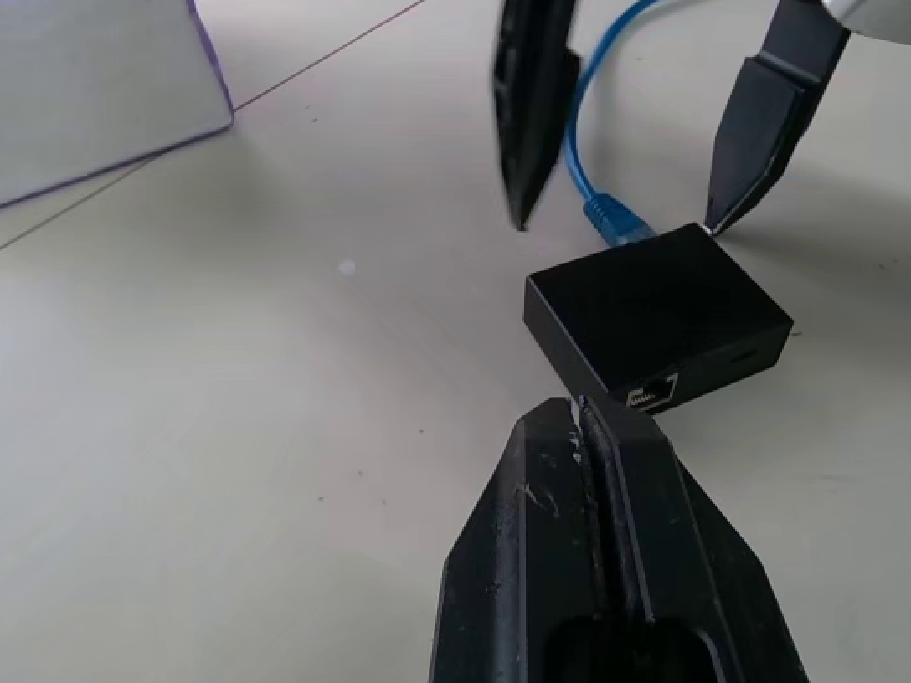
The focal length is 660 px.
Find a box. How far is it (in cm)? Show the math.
Location: (658, 317)
Edge pixels: (549, 358), (760, 289)
Span in the image = √((760 − 549)² + (358 − 289)²) = 222 px
Real span ≈ 5.7 cm
Depth = focal length × real span ÷ span in the image = 660 × 5.7 ÷ 222 = 16.9 cm
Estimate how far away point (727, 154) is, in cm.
19.0
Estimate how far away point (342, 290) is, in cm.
18.5
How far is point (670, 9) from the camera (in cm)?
28.2
